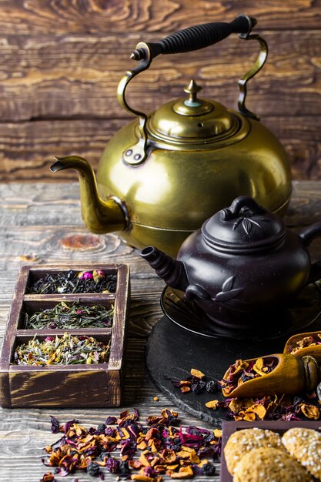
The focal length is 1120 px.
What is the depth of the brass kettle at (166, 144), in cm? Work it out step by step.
Edge pixels: (53, 172), (253, 113)
True size ≈ 21.6 cm
Size in pixels = sqrt((253 - 53)^2 + (172 - 113)^2) = 209 px
Distance from the camera = focal length * true size / size in pixels = 1120 * 21.6 / 209 = 115.8 cm
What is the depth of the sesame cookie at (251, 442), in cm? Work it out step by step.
Edge pixels: (225, 463), (280, 436)
True size ≈ 4.8 cm
Size in pixels = sqrt((280 - 225)^2 + (463 - 436)^2) = 61 px
Distance from the camera = focal length * true size / size in pixels = 1120 * 4.8 / 61 = 88.1 cm
